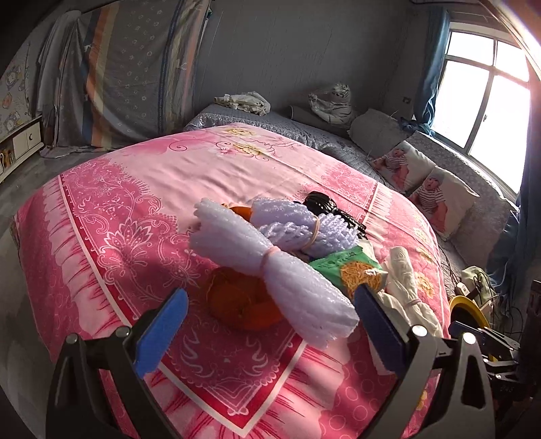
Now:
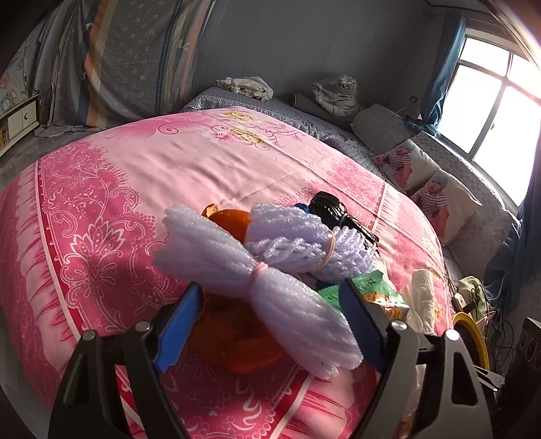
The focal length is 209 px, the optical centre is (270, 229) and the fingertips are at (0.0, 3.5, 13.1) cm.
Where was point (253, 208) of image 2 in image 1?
[253, 202]
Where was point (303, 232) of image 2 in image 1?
[293, 217]
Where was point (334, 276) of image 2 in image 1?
[321, 251]
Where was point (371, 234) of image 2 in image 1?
[360, 224]
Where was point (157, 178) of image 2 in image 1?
[175, 187]
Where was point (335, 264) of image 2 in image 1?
[321, 241]
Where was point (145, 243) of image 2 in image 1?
[170, 235]
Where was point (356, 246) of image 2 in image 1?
[339, 227]
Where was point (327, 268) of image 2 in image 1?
[314, 245]
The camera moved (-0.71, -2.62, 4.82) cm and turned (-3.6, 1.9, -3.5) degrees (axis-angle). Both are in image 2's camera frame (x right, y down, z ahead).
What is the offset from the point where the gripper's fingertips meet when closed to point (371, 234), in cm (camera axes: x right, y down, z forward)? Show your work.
Match in image 1: (360, 224)
Lens distortion: too large to triangulate
Depth by eye ≈ 25.0 cm
Right of the camera ≈ 13.2 cm
Down from the camera ≈ 0.7 cm
Offset = (right, down, depth) - fingertips = (13.2, 0.7, 25.0) - (0.0, 3.5, 13.1) = (13.2, -2.8, 11.9) cm
Between the fingers? no
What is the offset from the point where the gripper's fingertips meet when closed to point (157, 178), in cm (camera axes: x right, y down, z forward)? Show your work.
Match in image 1: (175, 187)
Lens distortion: too large to triangulate
Depth by eye ≈ 23.1 cm
Right of the camera ≈ -14.3 cm
Down from the camera ≈ -6.5 cm
Offset = (right, down, depth) - fingertips = (-14.3, -6.5, 23.1) - (0.0, 3.5, 13.1) = (-14.3, -10.0, 10.0) cm
Between the fingers? no
